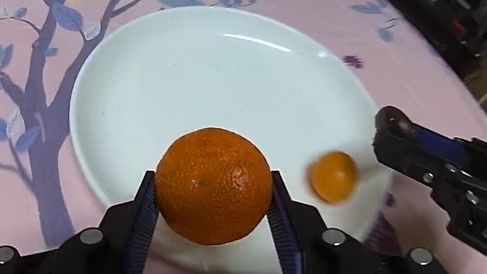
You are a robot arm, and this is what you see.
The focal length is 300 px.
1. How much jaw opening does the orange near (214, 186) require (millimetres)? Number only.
42
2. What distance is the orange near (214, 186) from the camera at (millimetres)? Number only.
98
